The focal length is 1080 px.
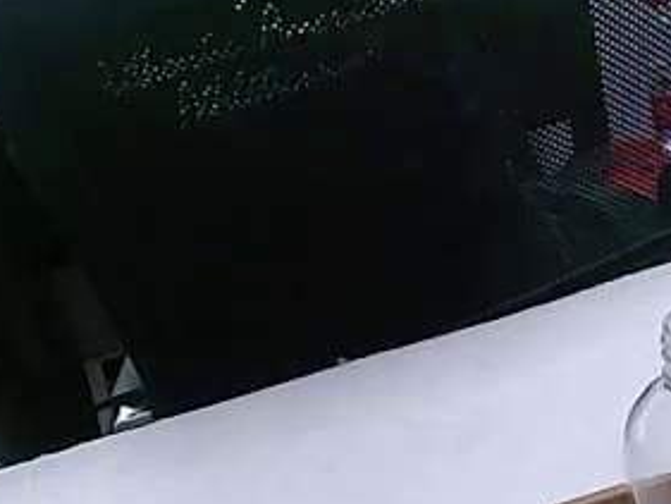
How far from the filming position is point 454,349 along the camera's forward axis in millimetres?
510

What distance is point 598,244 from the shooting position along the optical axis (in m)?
0.77

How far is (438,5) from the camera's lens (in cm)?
65.2

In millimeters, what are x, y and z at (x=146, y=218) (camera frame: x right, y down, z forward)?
(-119, -20, 701)

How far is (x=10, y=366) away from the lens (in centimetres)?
231.6

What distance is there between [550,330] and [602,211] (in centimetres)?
28.0

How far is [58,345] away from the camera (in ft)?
7.75

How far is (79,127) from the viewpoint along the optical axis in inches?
25.88

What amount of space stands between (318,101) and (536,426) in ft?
1.01

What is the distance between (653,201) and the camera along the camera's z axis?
2.480ft

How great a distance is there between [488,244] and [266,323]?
166 mm

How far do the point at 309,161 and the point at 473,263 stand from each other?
14.8 cm

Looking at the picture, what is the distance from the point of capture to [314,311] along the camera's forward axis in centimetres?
76.3

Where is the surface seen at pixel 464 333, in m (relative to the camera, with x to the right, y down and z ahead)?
(0.063, 0.040, 0.523)

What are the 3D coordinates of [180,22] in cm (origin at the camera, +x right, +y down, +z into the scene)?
(-8.6, -12.7, 63.2)

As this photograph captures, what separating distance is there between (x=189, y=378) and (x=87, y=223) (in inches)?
5.64

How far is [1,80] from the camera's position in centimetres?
63.4

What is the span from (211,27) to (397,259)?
0.679 ft
